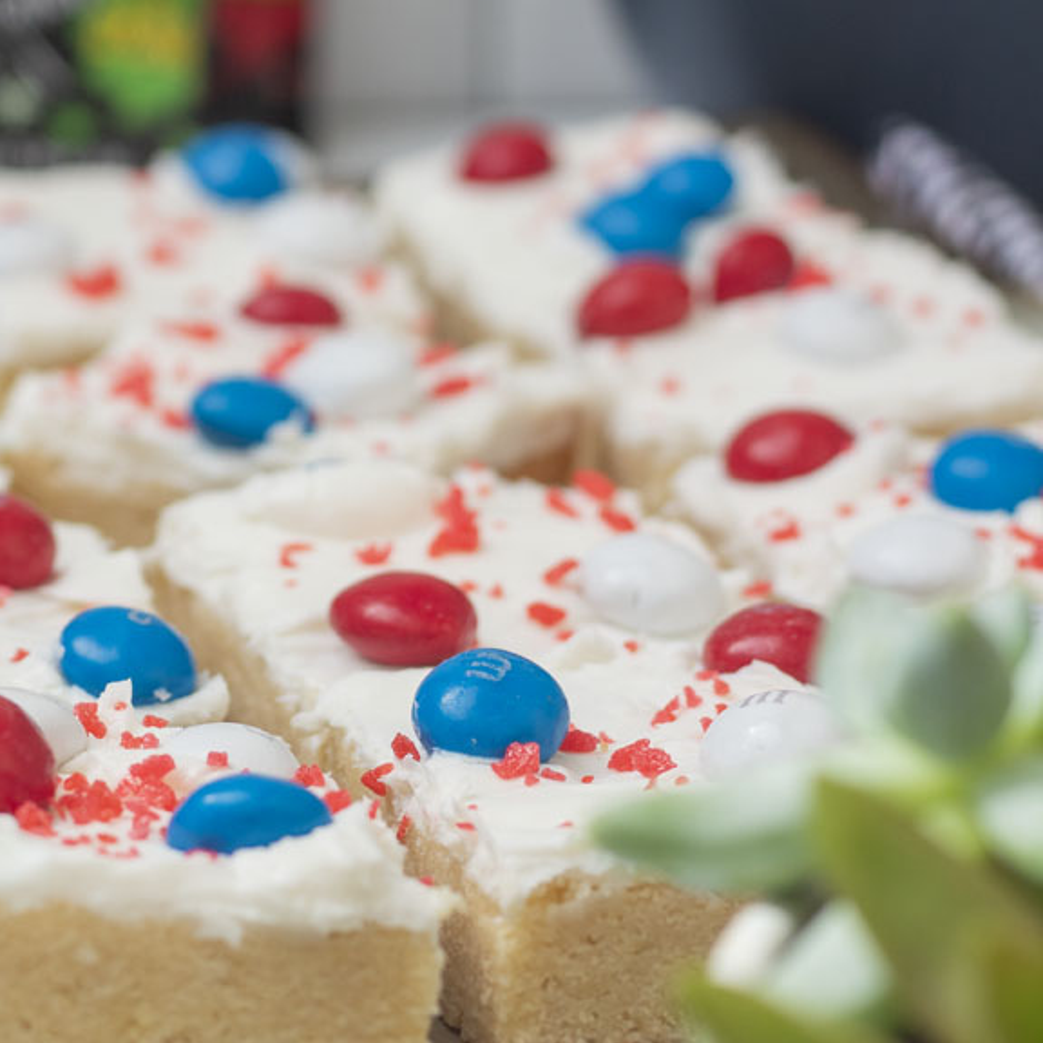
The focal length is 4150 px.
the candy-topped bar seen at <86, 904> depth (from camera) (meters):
0.315
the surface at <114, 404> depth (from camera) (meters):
0.437
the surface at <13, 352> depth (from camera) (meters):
0.467
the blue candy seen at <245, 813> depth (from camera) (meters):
0.320
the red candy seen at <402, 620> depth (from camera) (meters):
0.362
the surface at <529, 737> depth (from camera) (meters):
0.343
